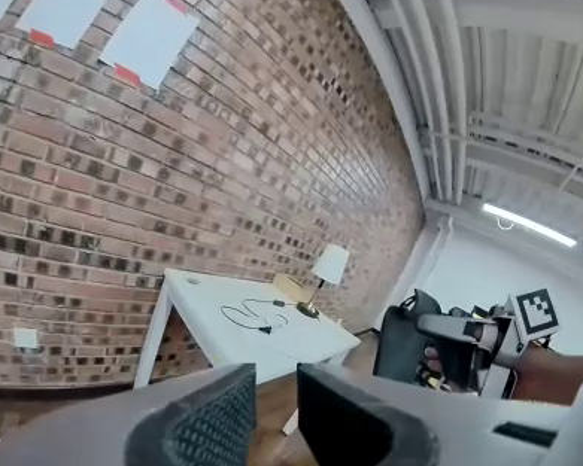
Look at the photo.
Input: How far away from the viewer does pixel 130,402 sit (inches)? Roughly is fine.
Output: 2 inches or so.
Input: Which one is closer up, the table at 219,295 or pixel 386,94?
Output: The table at 219,295 sits closer.
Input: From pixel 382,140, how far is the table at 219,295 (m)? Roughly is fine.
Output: I'd say 1.71 metres.
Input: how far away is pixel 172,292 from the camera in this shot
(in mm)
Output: It's about 748 millimetres away.
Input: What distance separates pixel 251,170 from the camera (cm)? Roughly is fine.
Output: Pixel 251,170 sits about 99 centimetres away.
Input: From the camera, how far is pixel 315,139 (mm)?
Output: Roughly 1205 millimetres.
